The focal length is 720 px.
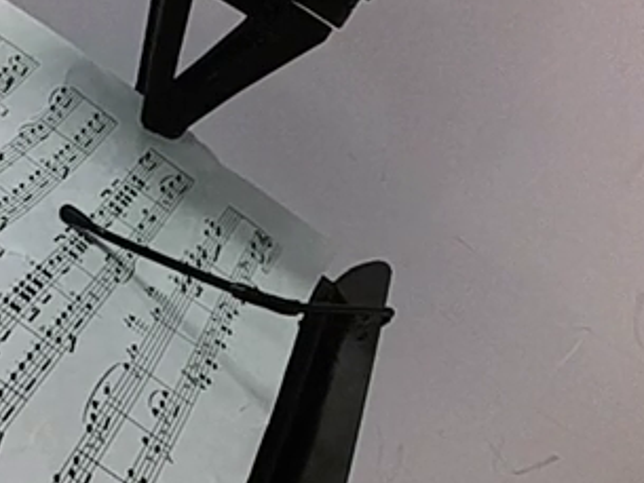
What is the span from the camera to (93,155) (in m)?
0.261

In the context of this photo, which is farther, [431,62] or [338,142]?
[338,142]

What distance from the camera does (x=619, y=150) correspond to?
0.507 m

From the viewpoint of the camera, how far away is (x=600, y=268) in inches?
21.58

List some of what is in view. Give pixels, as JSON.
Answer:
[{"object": "thin black wire retainer", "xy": [184, 271]}]

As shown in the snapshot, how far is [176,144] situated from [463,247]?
1.046ft

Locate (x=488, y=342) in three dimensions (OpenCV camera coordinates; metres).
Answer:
(0.141, 0.084, 0.593)

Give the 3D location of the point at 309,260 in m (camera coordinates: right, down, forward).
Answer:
(-0.005, 0.008, 0.299)

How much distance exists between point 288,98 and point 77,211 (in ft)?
1.030

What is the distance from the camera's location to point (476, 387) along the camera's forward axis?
613mm

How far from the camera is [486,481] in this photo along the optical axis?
2.151 feet

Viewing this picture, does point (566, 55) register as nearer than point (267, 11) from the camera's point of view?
No

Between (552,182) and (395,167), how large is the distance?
120 millimetres

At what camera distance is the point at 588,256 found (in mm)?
546

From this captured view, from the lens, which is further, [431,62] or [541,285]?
[541,285]

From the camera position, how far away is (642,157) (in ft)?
1.658

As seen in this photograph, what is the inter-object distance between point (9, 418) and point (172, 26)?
15.6 centimetres

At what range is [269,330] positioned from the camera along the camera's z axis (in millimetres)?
251
